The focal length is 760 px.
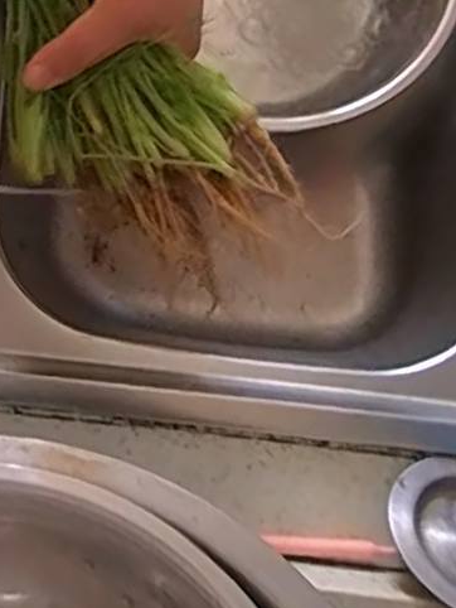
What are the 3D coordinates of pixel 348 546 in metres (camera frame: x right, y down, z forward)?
(0.061, 0.123, 0.421)

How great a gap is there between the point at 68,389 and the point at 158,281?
0.185 metres

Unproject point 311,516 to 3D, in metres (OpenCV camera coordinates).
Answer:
(0.042, 0.109, 0.423)

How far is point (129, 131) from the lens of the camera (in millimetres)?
364

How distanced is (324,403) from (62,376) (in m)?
0.143

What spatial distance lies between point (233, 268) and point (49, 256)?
5.64 inches

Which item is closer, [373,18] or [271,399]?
[271,399]

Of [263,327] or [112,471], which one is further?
[263,327]

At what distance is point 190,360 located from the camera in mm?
432

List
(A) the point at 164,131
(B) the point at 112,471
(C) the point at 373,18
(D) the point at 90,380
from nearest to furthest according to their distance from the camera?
(B) the point at 112,471, (A) the point at 164,131, (D) the point at 90,380, (C) the point at 373,18

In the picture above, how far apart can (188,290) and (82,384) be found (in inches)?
7.24

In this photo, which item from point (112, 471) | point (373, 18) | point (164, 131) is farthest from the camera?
point (373, 18)

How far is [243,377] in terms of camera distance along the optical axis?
1.413 ft

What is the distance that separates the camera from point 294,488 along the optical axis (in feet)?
1.392

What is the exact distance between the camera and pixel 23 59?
0.367 metres

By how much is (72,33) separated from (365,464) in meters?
0.270

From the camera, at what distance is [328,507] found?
42.5 centimetres

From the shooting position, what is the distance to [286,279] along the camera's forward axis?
60.6 centimetres

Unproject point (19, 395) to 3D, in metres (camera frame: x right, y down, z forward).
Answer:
(-0.114, 0.049, 0.415)

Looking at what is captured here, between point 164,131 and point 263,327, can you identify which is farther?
point 263,327

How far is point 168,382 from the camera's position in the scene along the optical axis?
0.425 m

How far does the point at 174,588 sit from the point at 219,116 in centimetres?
21.5

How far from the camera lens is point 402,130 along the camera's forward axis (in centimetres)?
62.2
